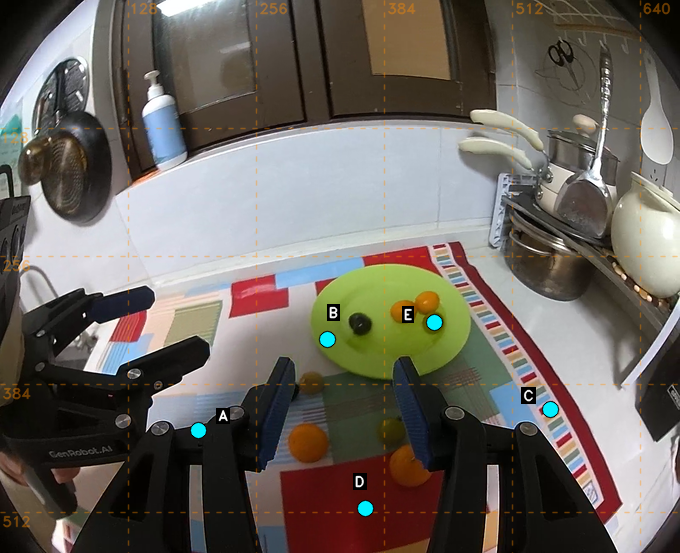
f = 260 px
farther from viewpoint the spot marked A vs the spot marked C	spot marked C
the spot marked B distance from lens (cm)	33
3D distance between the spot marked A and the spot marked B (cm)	27
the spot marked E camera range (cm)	32
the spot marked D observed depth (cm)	18
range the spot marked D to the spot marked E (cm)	23
